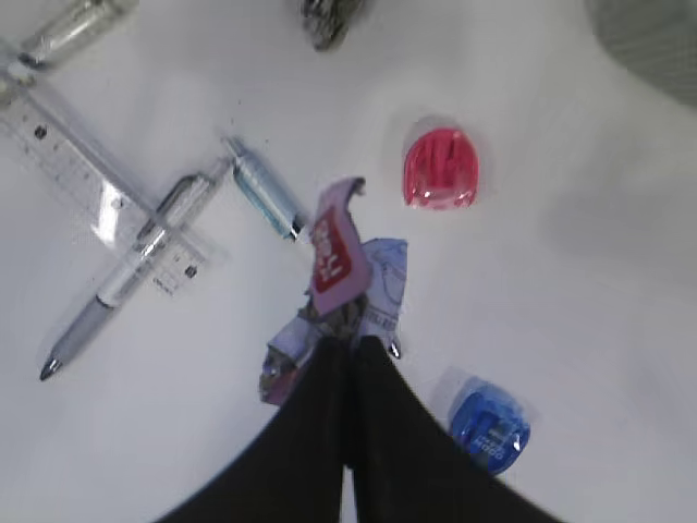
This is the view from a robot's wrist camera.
The camera sees the point at (123, 367) at a depth of 0.298 m.
The camera sees the point at (400, 323) at a depth of 0.299 m.
The camera sees the point at (205, 17) at a depth of 0.278 m.
The camera sees the point at (656, 197) at a depth of 0.294 m.
The camera sees the point at (414, 156) at a depth of 0.273 m.
The camera sees the point at (167, 93) at a depth of 0.282 m.
A straight line from the point at (123, 367) to the point at (414, 156) would be 0.196 m long.
The distance separating the point at (656, 197) and the point at (497, 24) is roughly 0.128 m.
